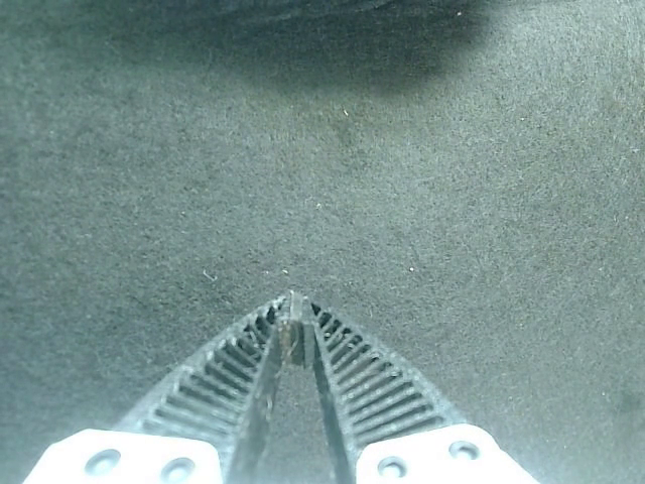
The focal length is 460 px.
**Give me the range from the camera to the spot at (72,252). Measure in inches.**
Approx. 5.7 in

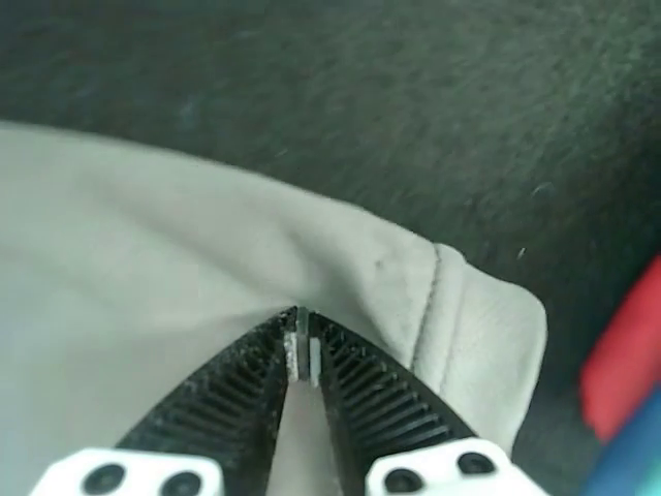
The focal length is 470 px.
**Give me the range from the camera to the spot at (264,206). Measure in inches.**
Approx. 4.8 in

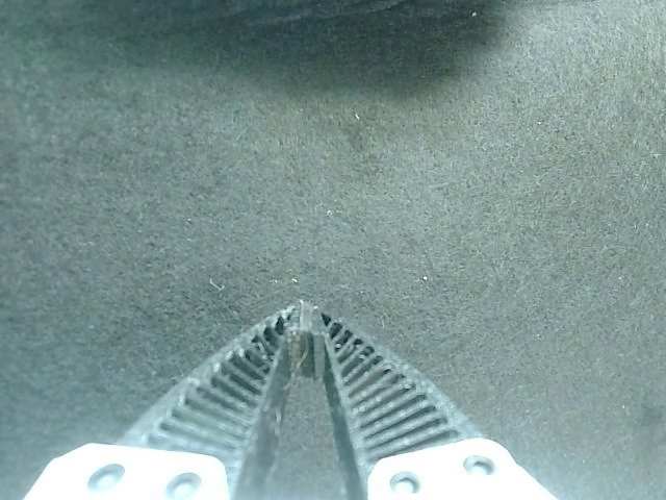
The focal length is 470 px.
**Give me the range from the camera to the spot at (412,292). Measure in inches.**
Approx. 6.6 in

